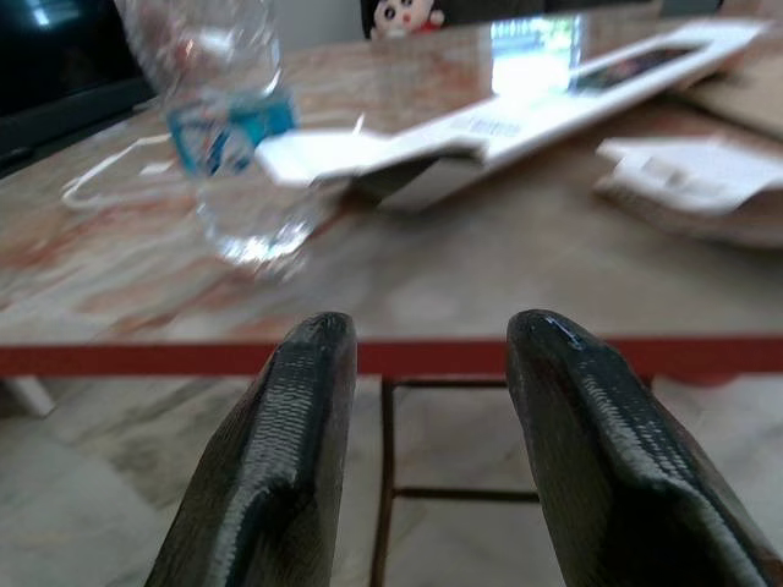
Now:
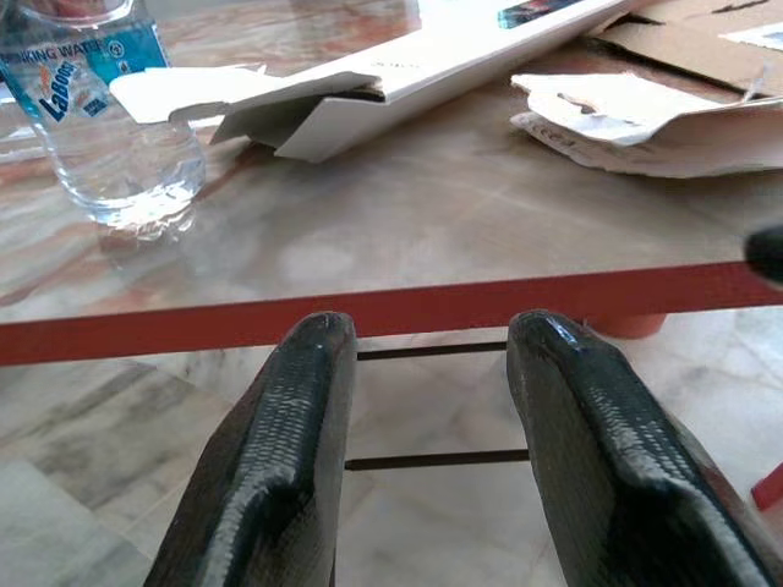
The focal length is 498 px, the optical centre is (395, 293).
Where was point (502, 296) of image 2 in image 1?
hidden
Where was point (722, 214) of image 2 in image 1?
out of view
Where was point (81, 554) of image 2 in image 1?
[144, 551]
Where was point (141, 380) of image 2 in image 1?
[210, 392]
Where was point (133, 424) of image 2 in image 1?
[199, 432]
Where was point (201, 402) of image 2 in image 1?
hidden
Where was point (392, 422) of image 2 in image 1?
[445, 453]
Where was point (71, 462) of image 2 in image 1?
[141, 463]
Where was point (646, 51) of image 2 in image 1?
[734, 115]
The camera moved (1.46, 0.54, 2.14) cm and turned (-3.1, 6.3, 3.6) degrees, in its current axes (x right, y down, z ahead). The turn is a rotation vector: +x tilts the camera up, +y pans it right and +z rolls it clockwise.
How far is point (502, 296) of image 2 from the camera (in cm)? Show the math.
In image 1: hidden, so can't triangulate
Estimated depth ~ 15.1 cm
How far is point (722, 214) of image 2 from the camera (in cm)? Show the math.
In image 1: out of view, so can't triangulate
Estimated depth ~ 15.6 cm
